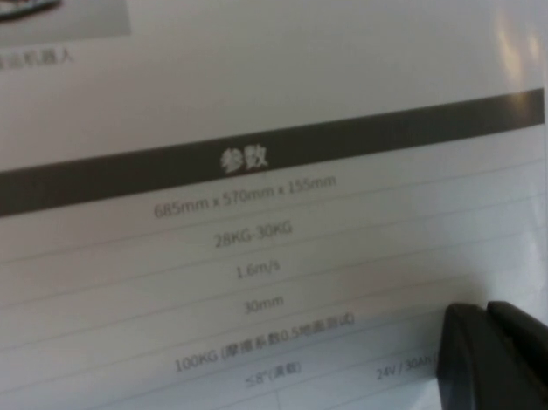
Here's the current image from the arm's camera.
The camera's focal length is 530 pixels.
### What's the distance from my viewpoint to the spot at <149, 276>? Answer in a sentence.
It's 9.7cm away.

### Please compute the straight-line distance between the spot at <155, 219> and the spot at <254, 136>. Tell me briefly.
Around 2.4cm, point to point.

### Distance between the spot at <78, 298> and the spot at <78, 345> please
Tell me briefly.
Somewhere around 0.8cm.

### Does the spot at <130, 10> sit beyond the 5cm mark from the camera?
yes

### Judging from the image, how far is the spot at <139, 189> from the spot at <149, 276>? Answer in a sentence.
I get 1.6cm.

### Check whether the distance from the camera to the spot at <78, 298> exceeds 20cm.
no

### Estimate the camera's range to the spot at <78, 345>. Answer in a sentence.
Its depth is about 9.2cm.

